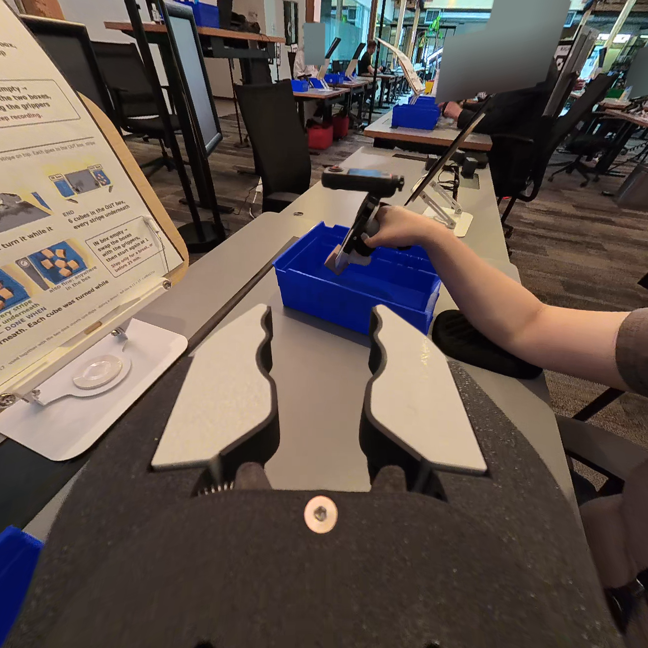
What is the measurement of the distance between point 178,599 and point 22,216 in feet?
1.216

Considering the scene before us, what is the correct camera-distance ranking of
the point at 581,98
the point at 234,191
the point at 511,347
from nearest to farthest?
the point at 511,347 < the point at 581,98 < the point at 234,191

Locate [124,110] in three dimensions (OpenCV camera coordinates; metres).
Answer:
(-1.913, -2.043, 2.601)

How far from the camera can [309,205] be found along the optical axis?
102.8 cm

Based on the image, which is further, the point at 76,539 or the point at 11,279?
the point at 11,279

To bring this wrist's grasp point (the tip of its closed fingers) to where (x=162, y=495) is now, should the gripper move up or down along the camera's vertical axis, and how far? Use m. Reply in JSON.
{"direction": "down", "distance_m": 0.043}

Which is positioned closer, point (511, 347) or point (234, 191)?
point (511, 347)

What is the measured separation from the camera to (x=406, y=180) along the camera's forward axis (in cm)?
129.7

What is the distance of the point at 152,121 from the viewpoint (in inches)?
106.31

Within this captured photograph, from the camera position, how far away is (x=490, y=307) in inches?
17.43

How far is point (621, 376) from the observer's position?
0.355m

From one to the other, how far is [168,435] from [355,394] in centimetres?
37.5

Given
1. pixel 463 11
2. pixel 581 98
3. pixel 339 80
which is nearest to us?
pixel 581 98

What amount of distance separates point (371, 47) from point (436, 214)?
20.057 feet

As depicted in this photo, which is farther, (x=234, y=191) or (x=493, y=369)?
(x=234, y=191)

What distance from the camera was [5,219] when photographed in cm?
24.8

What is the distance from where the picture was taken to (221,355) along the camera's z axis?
9.2 centimetres

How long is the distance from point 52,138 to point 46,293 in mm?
158

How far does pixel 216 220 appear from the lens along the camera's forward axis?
1058 millimetres

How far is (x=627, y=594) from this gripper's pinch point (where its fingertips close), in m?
0.446

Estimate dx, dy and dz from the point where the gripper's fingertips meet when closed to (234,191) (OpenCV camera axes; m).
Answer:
(-0.950, -1.407, 2.752)

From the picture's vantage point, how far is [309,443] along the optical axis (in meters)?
0.365

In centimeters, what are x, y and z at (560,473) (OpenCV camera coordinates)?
(30.8, 19.4, 35.4)

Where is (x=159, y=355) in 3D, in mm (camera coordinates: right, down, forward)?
(-273, 53, 450)

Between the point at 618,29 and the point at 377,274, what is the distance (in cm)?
713.3

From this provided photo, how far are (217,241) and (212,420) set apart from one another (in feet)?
7.141

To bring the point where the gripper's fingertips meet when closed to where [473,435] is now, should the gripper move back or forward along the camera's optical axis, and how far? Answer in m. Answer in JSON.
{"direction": "back", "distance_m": 0.076}
